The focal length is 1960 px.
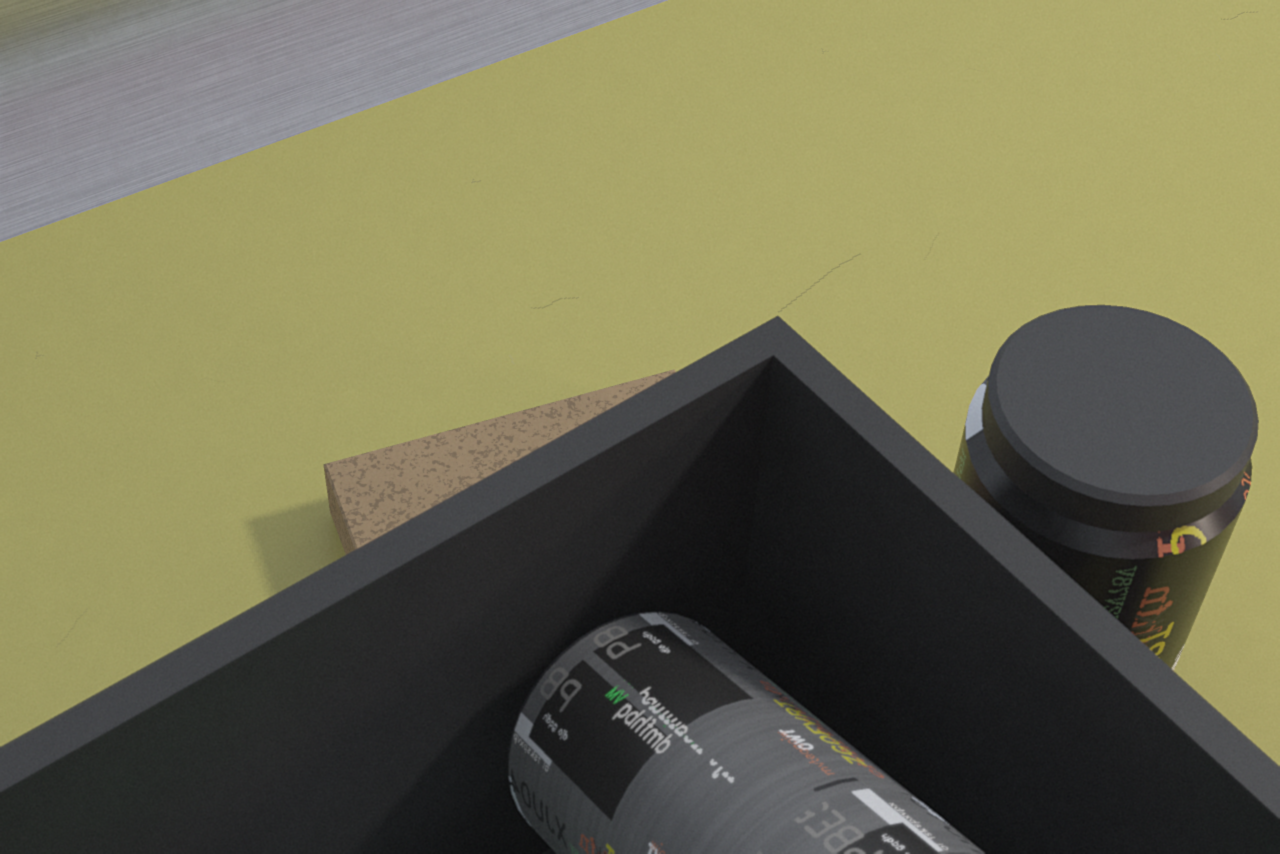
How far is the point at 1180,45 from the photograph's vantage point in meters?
0.825

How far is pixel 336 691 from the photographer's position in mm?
439

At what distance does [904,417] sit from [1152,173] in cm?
17.1

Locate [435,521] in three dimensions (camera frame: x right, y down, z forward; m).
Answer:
(-0.045, 0.021, 0.431)

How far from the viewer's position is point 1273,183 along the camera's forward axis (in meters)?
0.770

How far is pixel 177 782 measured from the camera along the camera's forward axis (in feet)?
1.382

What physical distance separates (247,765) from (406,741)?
1.94 inches

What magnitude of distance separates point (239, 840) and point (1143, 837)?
0.672 feet

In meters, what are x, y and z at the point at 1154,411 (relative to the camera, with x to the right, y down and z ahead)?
(0.135, -0.004, 0.513)

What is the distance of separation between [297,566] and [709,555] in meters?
0.176

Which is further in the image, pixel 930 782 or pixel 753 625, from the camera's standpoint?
pixel 753 625

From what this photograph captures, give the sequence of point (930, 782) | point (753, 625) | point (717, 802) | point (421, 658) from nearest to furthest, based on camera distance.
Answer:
point (717, 802)
point (421, 658)
point (930, 782)
point (753, 625)

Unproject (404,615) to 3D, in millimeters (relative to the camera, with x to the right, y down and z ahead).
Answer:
(-52, 42, 437)

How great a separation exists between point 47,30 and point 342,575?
413mm

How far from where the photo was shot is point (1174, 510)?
0.497 metres

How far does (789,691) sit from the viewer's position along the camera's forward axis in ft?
1.789

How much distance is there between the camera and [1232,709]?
608 millimetres

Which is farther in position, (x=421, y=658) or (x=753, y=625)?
(x=753, y=625)

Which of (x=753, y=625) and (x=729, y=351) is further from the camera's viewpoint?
(x=753, y=625)

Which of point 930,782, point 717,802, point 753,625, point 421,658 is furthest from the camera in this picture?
point 753,625

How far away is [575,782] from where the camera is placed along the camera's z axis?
1.491 ft

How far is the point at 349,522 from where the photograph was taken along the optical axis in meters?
0.612

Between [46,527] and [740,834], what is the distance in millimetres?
316
